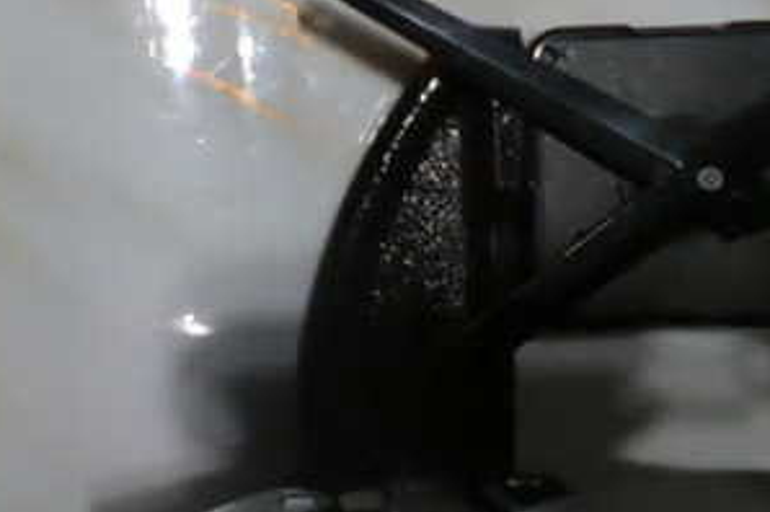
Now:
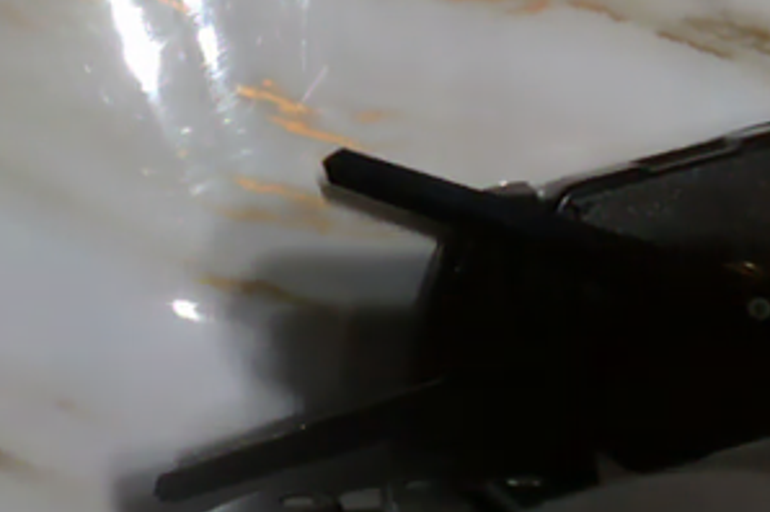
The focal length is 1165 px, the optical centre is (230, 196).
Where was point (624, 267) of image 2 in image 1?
[587, 116]
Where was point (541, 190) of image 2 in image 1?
[526, 36]
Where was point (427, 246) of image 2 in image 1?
[399, 82]
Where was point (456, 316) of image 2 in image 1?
[411, 141]
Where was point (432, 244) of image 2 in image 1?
[405, 81]
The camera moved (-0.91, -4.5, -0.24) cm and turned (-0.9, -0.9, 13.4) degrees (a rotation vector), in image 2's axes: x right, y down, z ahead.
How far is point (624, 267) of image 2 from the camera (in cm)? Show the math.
Same point in image 1: (587, 116)
Lens distortion: small
Without the rotation = (587, 116) rotated by (0.9, 0.9, -13.4) degrees = (577, 14)
Shift in y = 14 - 267 = -253 px
Pixels from centre = 14 - 196 = -182 px
Depth = (focal length * move down - pixels from centre * move ahead) / shift = (1165 * (-4.5) - (-182) * (-0.24)) / (-253) = (-5242.5 - 43.68) / (-253) = -5286.18 / (-253) = 20.9 cm
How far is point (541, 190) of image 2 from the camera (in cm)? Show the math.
Same point in image 1: (526, 36)
Lens distortion: small
Without the rotation = (526, 36) rotated by (0.9, 0.9, -13.4) degrees = (499, -50)
Shift in y = -50 - 190 = -240 px
Pixels from centre = -50 - 196 = -246 px
Depth = (focal length * move down - pixels from centre * move ahead) / shift = (1165 * (-4.5) - (-246) * (-0.24)) / (-240) = (-5242.5 - 59.04) / (-240) = -5301.54 / (-240) = 22.1 cm
